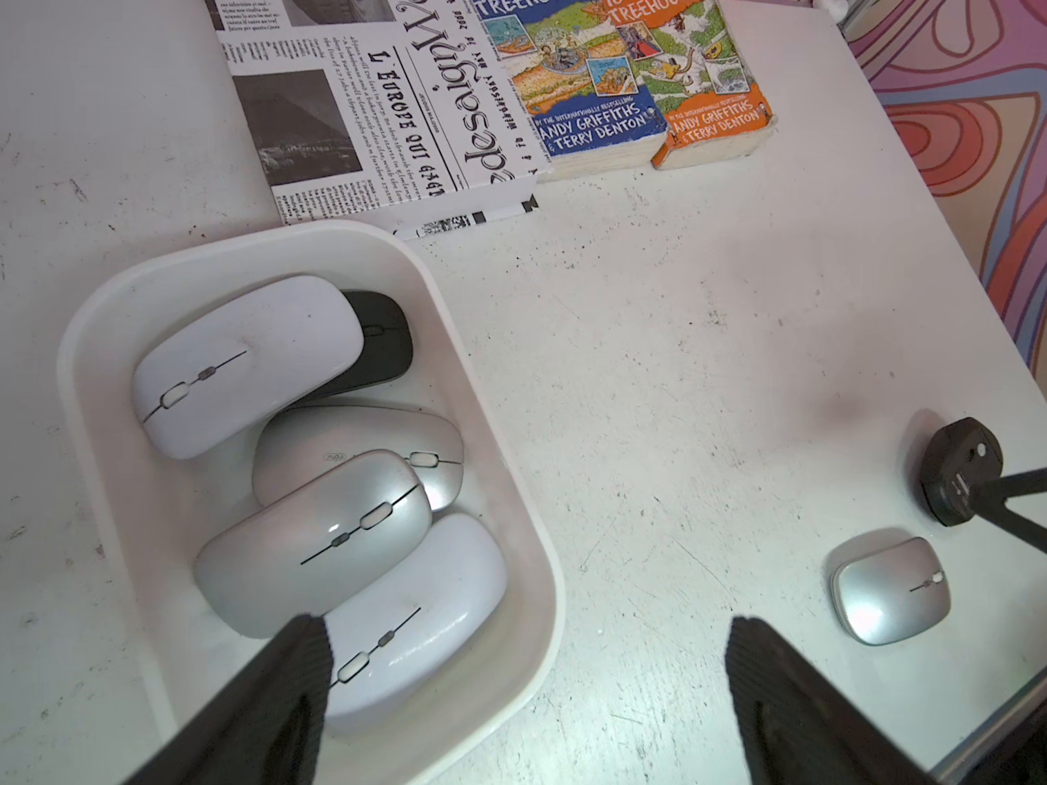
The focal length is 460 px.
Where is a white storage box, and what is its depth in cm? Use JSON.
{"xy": [163, 503], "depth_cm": 23.3}
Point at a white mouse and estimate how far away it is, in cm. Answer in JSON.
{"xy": [397, 629], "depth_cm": 23.7}
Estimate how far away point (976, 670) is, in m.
0.362
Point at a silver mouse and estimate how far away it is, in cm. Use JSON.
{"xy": [888, 589], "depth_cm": 33.4}
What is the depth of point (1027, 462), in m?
0.454
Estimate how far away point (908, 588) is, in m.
0.336
